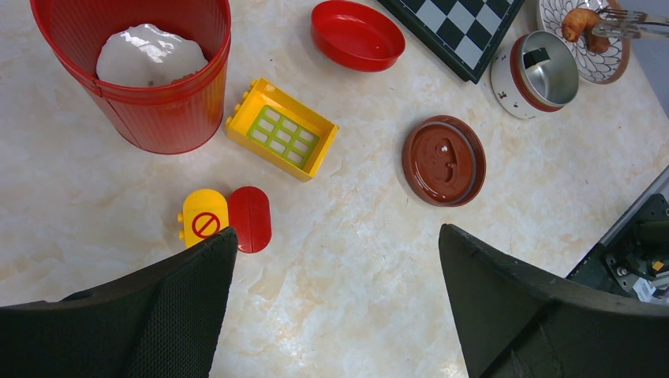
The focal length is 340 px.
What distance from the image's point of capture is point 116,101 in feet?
0.669

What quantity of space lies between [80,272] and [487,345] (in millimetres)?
332

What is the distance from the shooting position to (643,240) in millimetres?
529

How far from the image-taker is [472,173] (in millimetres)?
447

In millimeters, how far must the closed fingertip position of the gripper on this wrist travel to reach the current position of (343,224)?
236

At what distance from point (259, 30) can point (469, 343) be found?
378mm

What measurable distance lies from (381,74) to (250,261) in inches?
10.81

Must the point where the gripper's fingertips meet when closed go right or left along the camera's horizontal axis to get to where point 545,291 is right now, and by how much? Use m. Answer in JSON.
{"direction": "right", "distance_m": 0.047}

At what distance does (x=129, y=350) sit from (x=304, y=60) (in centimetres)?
37.4

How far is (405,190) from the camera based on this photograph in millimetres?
419

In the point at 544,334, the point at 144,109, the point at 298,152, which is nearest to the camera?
the point at 544,334

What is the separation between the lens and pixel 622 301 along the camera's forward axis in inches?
2.62

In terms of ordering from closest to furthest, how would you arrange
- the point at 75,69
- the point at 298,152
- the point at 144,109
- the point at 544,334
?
the point at 544,334 → the point at 75,69 → the point at 144,109 → the point at 298,152

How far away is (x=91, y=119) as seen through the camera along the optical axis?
312 millimetres

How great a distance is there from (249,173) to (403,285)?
217 millimetres

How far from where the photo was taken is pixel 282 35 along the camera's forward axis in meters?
0.391

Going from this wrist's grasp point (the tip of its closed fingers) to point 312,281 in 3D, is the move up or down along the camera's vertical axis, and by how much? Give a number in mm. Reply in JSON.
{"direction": "down", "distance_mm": 79}

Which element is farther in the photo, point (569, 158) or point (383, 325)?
point (569, 158)

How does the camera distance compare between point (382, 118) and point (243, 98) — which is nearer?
point (243, 98)

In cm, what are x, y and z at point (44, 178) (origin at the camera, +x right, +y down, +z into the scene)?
(-25.8, -0.9, 29.4)

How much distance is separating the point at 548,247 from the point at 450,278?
0.442 meters

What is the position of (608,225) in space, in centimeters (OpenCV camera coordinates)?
(43.2, 5.9, 54.2)

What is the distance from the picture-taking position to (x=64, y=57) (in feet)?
0.601

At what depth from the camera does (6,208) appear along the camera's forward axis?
282mm

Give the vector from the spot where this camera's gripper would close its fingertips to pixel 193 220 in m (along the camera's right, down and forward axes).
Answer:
(-0.130, 0.008, 0.153)

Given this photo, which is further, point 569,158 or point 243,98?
point 569,158

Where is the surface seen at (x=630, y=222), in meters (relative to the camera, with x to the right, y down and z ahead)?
(0.477, 0.055, 0.552)
